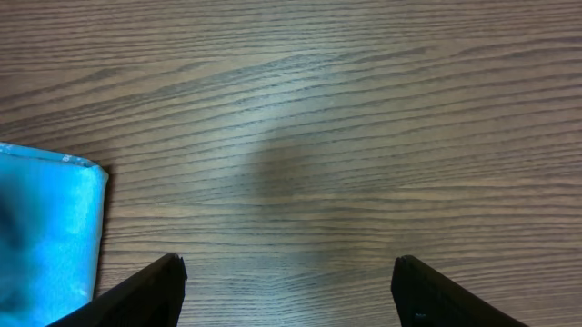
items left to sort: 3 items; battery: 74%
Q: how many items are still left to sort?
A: there are 3 items left to sort.
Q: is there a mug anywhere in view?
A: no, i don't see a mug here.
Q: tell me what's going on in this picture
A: the camera is looking at a brown surface with long wavy grain lines. a bright blue item is partly in view at the left edge, and two dark gripper fingertips poke in along the bottom.
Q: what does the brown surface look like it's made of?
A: wood, or something with a wood-look finish
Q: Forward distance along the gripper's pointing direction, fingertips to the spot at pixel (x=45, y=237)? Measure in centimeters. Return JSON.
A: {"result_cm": 11.8}
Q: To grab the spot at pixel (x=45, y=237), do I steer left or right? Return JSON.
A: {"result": "left"}
